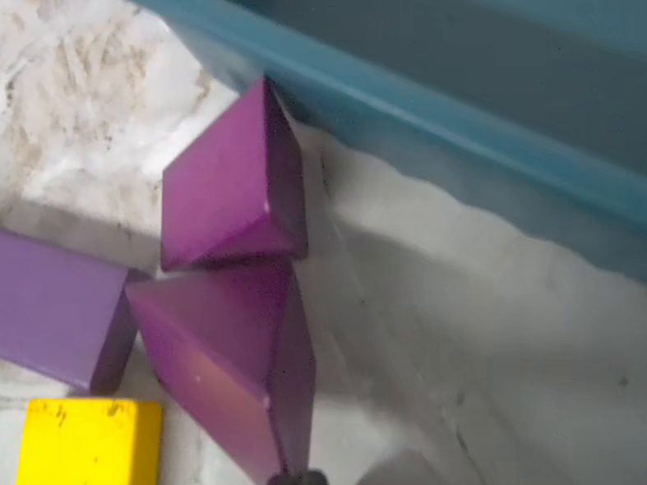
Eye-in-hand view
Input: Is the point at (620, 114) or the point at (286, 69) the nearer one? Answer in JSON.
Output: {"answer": "point at (286, 69)"}
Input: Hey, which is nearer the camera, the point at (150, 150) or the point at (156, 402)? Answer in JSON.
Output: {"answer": "point at (156, 402)"}
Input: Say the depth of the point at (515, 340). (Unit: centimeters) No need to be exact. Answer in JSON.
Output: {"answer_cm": 13}
